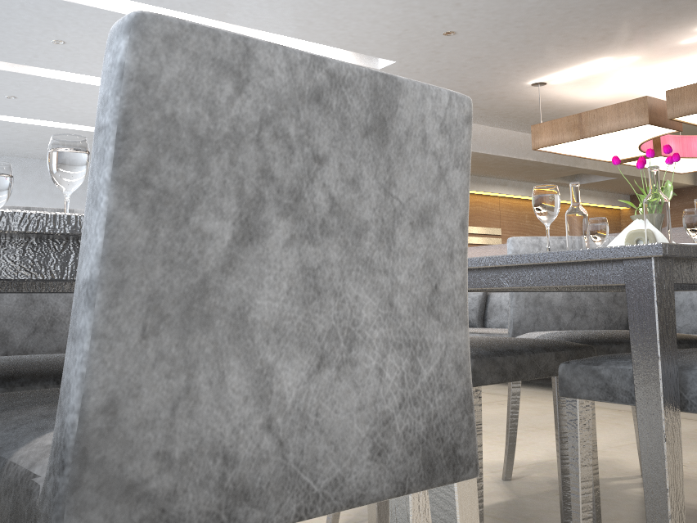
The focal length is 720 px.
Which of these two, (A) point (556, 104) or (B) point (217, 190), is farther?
(A) point (556, 104)

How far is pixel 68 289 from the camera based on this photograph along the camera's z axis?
1.32 metres

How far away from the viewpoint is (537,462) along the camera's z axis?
8.42ft

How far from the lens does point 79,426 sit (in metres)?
0.48

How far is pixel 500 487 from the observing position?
2.24 metres

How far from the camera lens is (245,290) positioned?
558 mm

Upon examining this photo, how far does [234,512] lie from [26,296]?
1.07 metres

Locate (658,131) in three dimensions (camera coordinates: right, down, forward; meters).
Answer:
(2.52, -1.06, 5.90)

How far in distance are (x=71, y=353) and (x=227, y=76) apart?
227 mm

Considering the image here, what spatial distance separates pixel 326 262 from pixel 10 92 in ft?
22.4

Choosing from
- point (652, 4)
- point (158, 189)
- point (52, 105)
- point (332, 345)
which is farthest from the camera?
point (52, 105)

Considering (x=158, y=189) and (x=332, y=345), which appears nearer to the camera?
(x=158, y=189)

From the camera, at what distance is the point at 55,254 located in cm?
66

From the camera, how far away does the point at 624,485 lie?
2.25 m

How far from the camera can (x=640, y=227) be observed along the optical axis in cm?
166

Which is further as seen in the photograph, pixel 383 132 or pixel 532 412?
pixel 532 412

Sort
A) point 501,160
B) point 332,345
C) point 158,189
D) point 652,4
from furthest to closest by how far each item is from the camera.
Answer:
point 501,160, point 652,4, point 332,345, point 158,189

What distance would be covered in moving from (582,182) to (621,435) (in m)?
7.79

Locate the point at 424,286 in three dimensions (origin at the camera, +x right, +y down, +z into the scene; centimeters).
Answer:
(7, 2, 69)

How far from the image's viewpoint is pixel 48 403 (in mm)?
693

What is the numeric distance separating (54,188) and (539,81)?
6.56m

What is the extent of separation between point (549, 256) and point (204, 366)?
0.81m

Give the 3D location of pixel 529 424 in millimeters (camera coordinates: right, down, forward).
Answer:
(815, 729, 3351)
